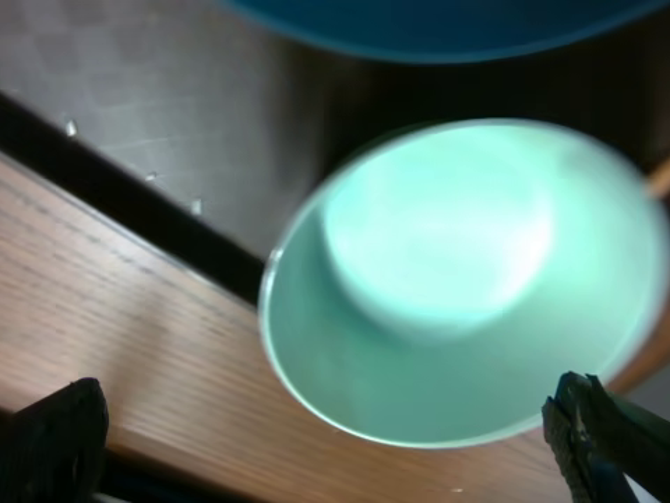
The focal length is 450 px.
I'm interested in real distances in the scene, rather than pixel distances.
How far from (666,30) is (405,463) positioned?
0.22 m

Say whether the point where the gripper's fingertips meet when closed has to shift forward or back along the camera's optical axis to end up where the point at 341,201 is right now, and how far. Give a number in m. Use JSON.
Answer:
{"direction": "forward", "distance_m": 0.072}

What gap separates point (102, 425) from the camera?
0.09 m

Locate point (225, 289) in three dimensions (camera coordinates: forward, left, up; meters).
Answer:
(0.183, 0.045, -0.016)

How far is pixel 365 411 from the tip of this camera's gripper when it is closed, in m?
0.09

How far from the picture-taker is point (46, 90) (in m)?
0.14

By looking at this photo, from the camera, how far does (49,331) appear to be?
18.7 centimetres

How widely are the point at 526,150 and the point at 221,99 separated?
10.7 centimetres

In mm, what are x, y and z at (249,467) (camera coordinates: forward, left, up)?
(236, 45, -113)

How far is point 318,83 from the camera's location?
148 mm

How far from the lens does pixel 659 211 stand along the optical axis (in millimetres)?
179

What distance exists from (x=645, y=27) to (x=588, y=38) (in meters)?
0.02

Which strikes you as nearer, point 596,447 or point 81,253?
point 596,447

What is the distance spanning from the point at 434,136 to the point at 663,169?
89mm

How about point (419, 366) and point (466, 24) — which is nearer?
point (466, 24)

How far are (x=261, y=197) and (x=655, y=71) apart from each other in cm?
14.1

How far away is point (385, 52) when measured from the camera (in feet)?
0.47

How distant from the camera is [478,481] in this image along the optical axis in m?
0.25

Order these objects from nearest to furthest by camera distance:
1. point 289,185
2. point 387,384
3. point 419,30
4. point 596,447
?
point 596,447 → point 419,30 → point 289,185 → point 387,384

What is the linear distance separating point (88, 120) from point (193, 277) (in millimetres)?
68

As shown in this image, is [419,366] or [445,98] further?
[419,366]

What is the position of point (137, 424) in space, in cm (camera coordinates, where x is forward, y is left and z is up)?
(21.6, 9.6, -8.4)

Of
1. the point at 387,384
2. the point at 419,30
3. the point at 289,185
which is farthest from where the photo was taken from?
the point at 387,384

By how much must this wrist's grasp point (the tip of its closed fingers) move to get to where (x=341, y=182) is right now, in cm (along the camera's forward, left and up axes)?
(6.8, -0.6, 5.9)

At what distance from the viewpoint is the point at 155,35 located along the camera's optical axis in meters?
0.14

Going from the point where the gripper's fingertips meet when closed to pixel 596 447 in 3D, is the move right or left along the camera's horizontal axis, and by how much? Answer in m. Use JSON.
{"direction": "right", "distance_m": 0.050}

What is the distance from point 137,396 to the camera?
207 mm
